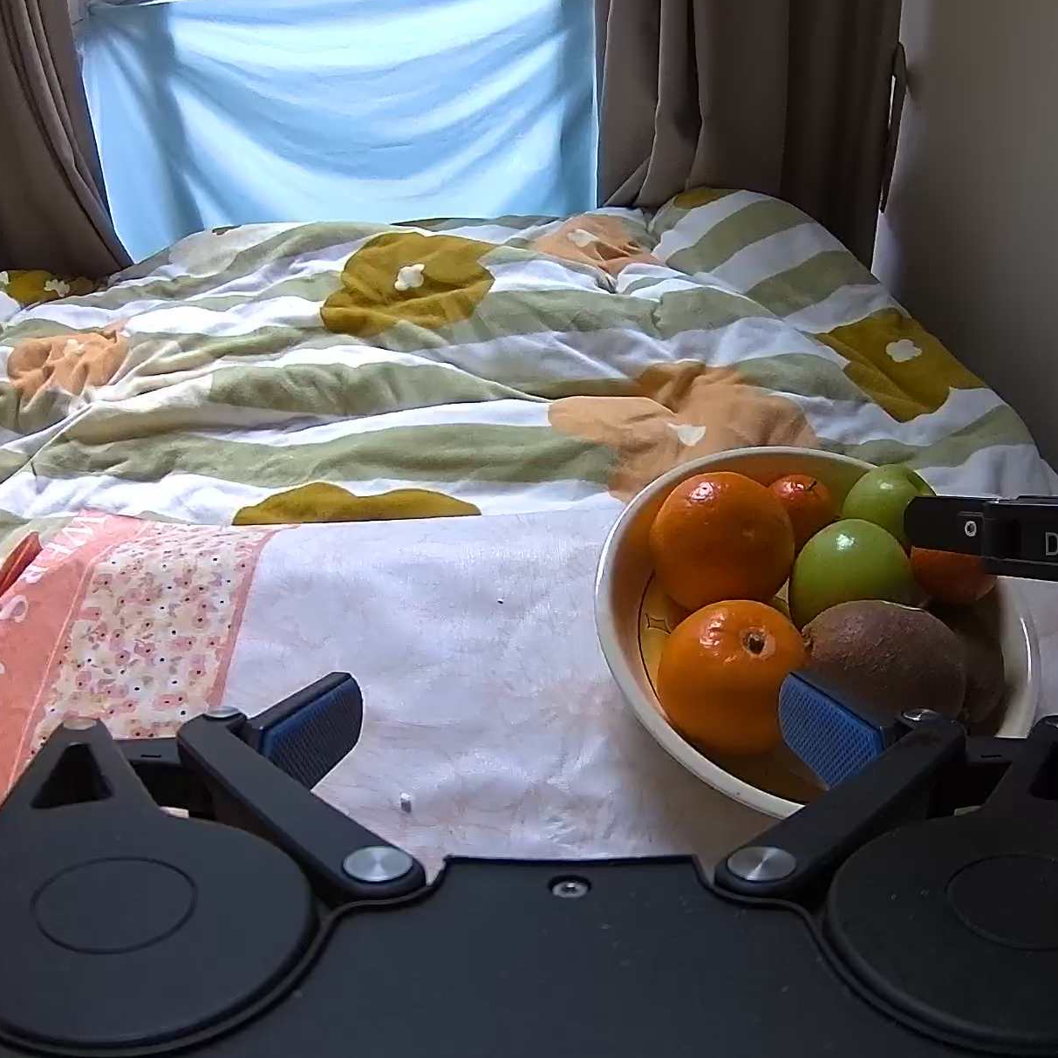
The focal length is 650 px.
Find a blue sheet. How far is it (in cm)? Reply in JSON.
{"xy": [417, 91], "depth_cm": 114.5}
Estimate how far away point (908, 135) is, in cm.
102.3
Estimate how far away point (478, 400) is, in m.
0.73
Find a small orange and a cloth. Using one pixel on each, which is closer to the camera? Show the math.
Small orange: at (727, 658), depth ~ 21.6 cm
Cloth: at (747, 48), depth ~ 90.1 cm
Comparison: 21.6 < 90.1
Closer to the camera: small orange
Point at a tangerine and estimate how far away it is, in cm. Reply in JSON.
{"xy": [809, 504], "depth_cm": 29.5}
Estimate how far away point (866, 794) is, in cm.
7.3
